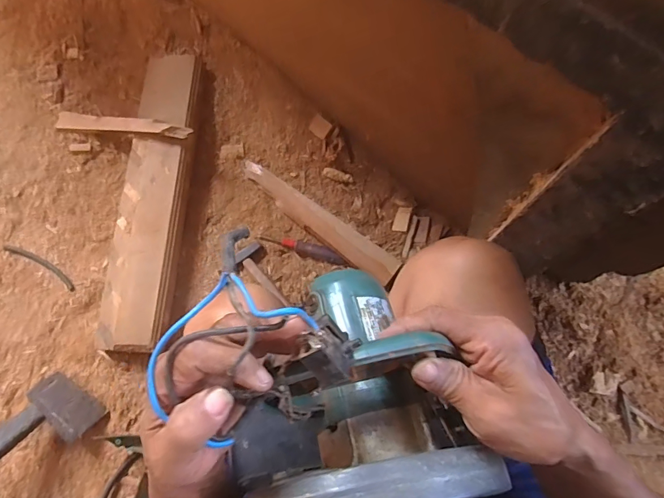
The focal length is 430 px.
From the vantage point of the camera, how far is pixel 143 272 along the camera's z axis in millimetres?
746

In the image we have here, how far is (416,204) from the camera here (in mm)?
878

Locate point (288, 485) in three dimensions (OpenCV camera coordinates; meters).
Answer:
(-0.029, 0.155, 0.283)

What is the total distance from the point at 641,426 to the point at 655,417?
0.030 metres

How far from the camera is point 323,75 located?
0.791m

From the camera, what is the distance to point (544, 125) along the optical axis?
426mm

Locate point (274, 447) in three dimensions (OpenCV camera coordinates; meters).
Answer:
(-0.054, 0.185, 0.399)

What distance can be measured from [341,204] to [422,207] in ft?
0.530

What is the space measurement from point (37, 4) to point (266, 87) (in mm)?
641

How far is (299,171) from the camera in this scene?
2.931ft

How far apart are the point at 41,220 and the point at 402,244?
71.6 centimetres

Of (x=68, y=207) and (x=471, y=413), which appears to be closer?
(x=471, y=413)

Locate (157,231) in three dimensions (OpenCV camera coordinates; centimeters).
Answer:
(-32.1, -3.3, 77.2)

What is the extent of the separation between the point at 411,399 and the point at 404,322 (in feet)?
0.254

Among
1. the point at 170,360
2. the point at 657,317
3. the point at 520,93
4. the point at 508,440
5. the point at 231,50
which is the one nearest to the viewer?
the point at 170,360

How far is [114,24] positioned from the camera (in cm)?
99.8

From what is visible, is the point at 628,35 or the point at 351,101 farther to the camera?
the point at 351,101

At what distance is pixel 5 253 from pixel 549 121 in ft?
3.036

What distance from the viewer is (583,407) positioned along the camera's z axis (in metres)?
0.757

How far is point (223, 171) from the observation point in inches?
35.27

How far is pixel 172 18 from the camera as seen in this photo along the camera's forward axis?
94.7 centimetres

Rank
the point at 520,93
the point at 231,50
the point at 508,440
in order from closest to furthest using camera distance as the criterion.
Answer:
the point at 508,440, the point at 520,93, the point at 231,50

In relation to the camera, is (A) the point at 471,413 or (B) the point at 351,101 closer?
(A) the point at 471,413
